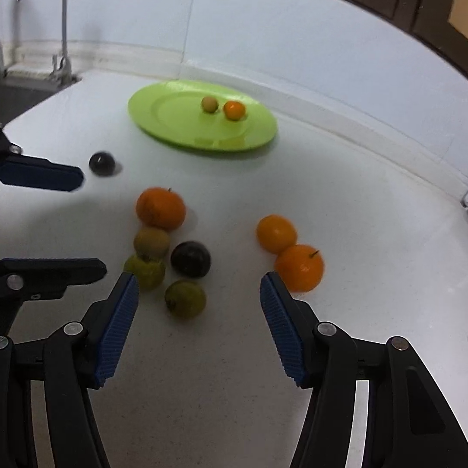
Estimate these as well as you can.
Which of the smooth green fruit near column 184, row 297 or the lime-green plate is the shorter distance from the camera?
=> smooth green fruit
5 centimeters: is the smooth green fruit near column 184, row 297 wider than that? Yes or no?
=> no
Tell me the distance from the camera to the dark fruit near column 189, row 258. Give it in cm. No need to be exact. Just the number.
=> 19
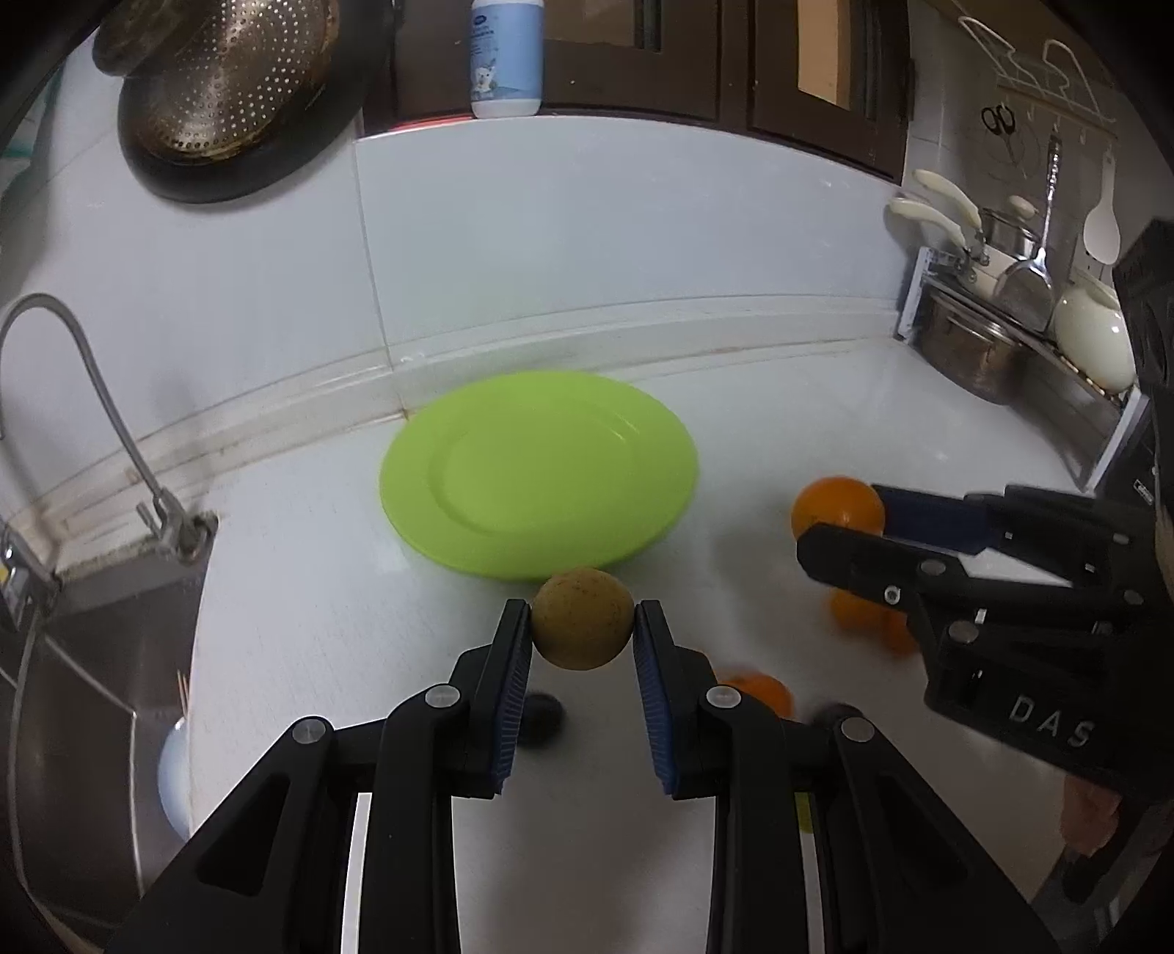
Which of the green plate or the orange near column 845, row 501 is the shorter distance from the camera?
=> orange
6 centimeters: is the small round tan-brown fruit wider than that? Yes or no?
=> no
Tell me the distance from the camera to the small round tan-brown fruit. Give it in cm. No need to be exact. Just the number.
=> 10
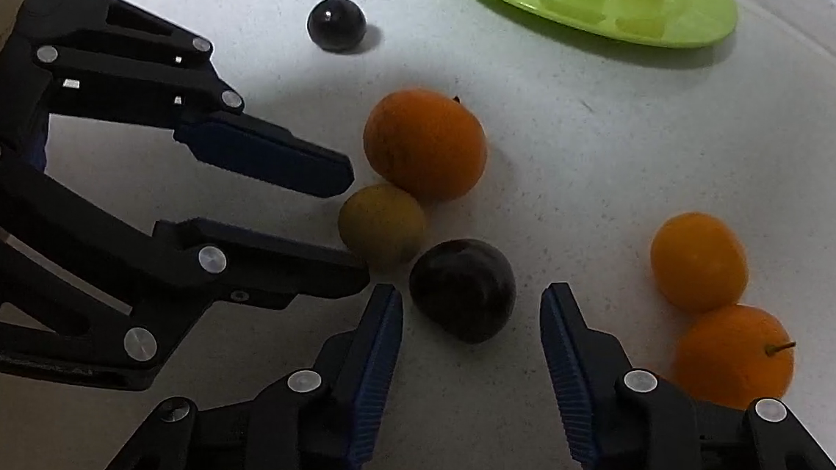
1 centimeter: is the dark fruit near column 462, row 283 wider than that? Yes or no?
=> yes
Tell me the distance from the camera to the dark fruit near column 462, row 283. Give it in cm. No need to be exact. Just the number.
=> 11
